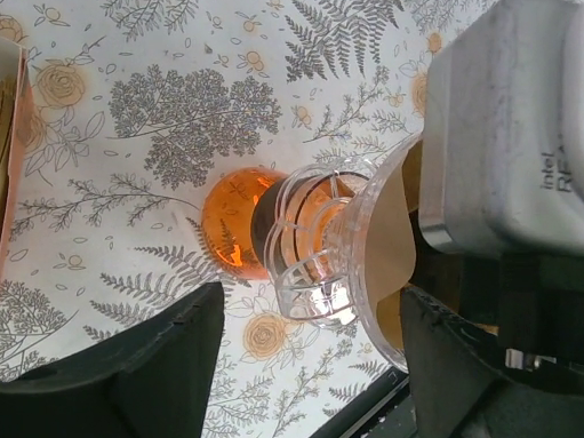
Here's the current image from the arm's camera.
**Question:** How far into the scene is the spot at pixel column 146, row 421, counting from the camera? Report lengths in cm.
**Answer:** It's about 8.3 centimeters away.

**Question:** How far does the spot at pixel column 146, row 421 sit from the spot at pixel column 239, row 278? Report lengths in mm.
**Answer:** Roughly 282 millimeters in a straight line.

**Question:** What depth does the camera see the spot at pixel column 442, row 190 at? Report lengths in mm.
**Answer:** I'd say 81 millimeters.

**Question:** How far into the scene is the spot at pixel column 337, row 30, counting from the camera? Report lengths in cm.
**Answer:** The depth is 40.2 centimeters.

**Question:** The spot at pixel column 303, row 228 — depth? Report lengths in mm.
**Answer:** About 236 millimeters from the camera.

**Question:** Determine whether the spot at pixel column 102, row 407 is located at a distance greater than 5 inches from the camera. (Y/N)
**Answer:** N

